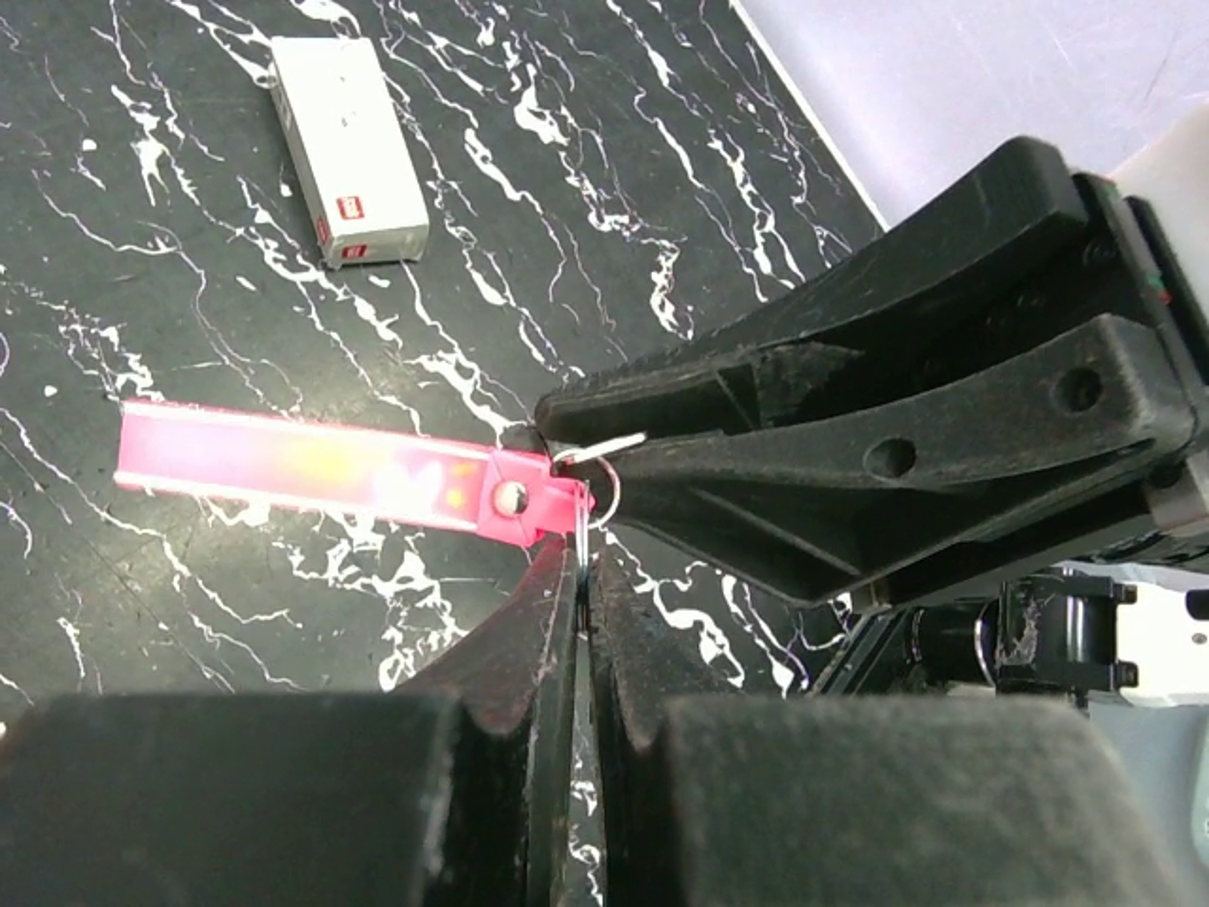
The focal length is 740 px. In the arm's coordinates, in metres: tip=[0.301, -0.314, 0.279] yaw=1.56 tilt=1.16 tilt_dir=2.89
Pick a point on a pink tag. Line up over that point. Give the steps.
Pink tag: pixel (501, 496)
Where the gripper would land: (338, 597)
Gap right in the picture ≈ -0.014 m (as if seen from straight overhead; perspective puts the point's pixel right of the landing spot)
Gap up in the picture ≈ 0.011 m
Picture right, in the arm's axes = (cos(yaw), sin(yaw)) = (cos(1.56), sin(1.56)) = (0.011, 1.000)
Picture up, in the arm's axes = (-sin(yaw), cos(yaw)) = (-1.000, 0.011)
Move = gap right * picture right + gap up * picture up = -0.014 * (0.011, 1.000) + 0.011 * (-1.000, 0.011) = (-0.011, -0.014) m
Goal = tip + move = (0.301, -0.314) + (-0.011, -0.014) = (0.290, -0.328) m
Length of the move = sqrt((-0.011)^2 + (-0.014)^2) = 0.018 m
Lined up before the move (within 0.02 m)? 0.018 < 0.02, so yes
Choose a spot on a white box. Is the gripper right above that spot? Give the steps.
White box: pixel (333, 102)
Where the gripper would land: (338, 597)
Gap right in the picture ≈ -0.030 m
Gap up in the picture ≈ 0.252 m
Picture right, in the arm's axes = (cos(yaw), sin(yaw)) = (cos(1.56), sin(1.56)) = (0.011, 1.000)
Picture up, in the arm's axes = (-sin(yaw), cos(yaw)) = (-1.000, 0.011)
Move = gap right * picture right + gap up * picture up = -0.030 * (0.011, 1.000) + 0.252 * (-1.000, 0.011) = (-0.252, -0.027) m
Goal = tip + move = (0.301, -0.314) + (-0.252, -0.027) = (0.049, -0.341) m
Length of the move = sqrt((-0.252)^2 + (-0.027)^2) = 0.253 m
Lined up (within 0.02 m)? 0.253 >= 0.02, so no
